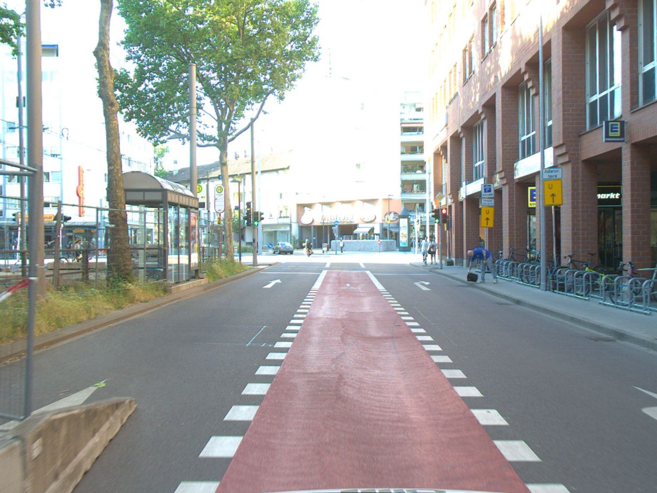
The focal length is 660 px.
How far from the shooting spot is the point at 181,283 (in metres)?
19.4

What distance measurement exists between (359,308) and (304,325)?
3.47 meters

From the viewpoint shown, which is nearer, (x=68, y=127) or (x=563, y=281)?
(x=563, y=281)

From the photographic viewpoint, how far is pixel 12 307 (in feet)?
33.9

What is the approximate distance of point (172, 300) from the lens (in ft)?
54.6

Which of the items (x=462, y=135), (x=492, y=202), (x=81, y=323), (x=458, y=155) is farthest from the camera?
(x=458, y=155)

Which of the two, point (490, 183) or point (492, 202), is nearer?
point (492, 202)

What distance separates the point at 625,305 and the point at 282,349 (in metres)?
8.67

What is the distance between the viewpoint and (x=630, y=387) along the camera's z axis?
7.03m

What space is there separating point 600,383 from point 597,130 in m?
12.4

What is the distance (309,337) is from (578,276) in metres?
9.80

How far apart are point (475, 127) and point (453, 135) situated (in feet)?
11.1

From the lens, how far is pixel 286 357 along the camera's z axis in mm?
8840

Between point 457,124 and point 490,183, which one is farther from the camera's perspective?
point 457,124

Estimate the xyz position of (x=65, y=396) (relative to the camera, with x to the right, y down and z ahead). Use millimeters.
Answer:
(-2530, 1374, 6511)

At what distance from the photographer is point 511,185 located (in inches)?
1056

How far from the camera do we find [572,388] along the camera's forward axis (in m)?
7.04

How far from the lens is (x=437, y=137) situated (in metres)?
45.3

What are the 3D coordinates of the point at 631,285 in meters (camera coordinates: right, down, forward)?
(6.52, 0.79, 13.98)

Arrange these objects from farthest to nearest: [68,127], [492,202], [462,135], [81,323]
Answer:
[68,127] > [462,135] > [492,202] > [81,323]

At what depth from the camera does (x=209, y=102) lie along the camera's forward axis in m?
38.6

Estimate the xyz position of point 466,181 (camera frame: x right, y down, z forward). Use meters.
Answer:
(7.44, -3.34, 35.41)

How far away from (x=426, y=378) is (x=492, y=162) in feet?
80.4
